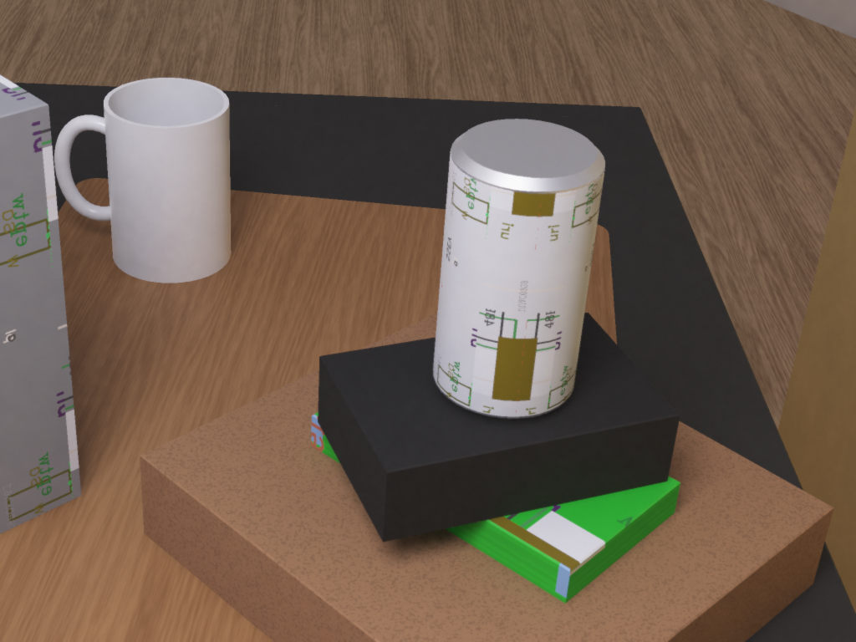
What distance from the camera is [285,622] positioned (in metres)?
0.661

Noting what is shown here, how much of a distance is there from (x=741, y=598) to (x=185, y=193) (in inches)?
17.43

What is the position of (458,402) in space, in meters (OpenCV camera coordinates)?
(0.014, 0.037, 0.648)

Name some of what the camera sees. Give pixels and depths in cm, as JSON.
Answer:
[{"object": "can", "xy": [516, 266], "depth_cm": 60.1}, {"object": "box", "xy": [482, 459], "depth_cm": 62.9}]

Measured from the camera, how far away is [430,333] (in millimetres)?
818

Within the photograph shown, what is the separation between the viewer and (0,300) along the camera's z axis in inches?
26.19

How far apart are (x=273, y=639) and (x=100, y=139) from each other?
566mm

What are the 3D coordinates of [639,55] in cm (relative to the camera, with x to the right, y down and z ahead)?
(44.9, -56.2, 303.7)

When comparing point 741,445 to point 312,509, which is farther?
point 741,445

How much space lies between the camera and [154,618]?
685 mm

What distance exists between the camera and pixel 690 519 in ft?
2.270

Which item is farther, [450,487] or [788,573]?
[788,573]

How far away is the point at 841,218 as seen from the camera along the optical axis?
1.295 meters

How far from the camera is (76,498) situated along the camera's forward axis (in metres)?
0.756

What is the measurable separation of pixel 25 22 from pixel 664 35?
4.486 ft

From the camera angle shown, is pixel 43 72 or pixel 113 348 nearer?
pixel 113 348

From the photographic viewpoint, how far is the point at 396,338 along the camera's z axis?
81.1 centimetres

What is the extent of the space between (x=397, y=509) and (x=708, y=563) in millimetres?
152
